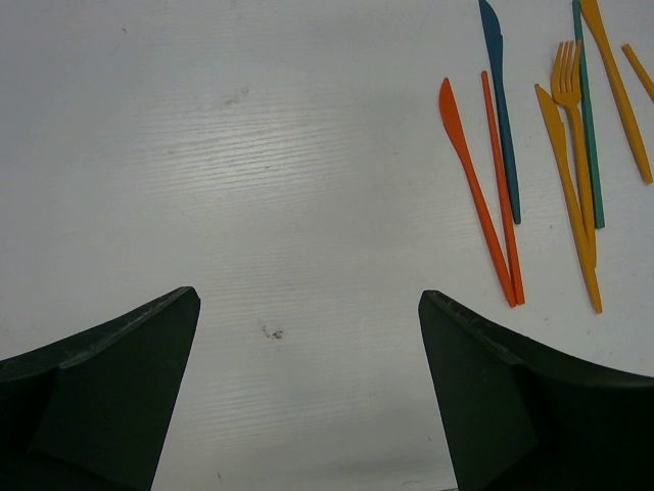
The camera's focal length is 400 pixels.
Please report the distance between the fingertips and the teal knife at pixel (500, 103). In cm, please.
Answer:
Approximately 25.7 centimetres.
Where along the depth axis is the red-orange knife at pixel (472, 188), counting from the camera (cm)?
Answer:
Approximately 31.0 centimetres.
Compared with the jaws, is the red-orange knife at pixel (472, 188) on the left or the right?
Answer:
Right.
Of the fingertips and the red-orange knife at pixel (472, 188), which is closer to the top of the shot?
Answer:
The red-orange knife at pixel (472, 188).
